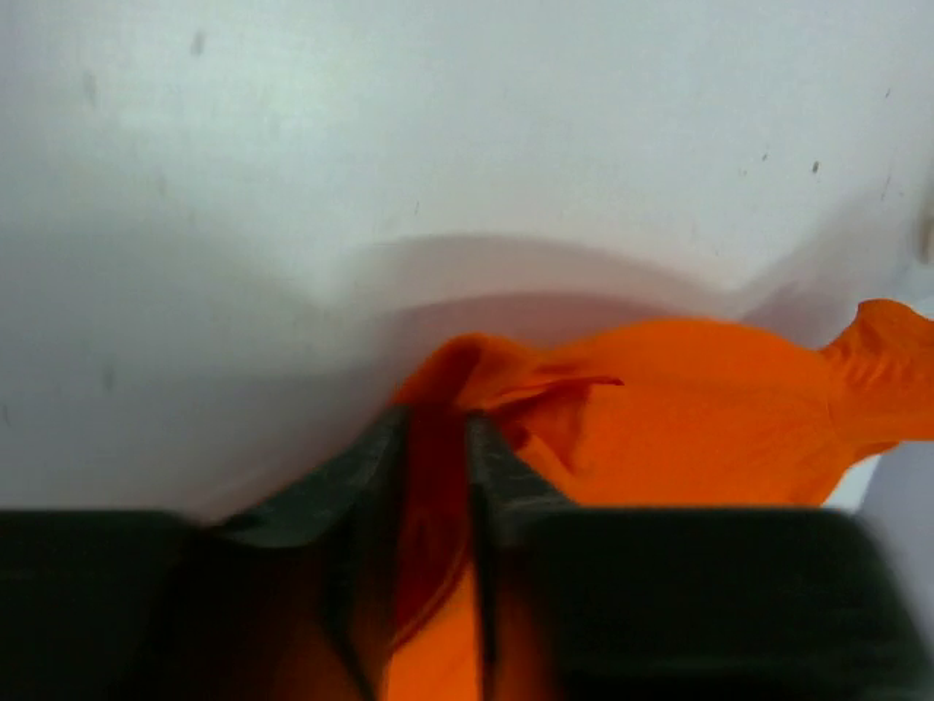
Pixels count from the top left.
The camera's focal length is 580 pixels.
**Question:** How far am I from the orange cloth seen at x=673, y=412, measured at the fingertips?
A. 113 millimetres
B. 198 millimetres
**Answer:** A

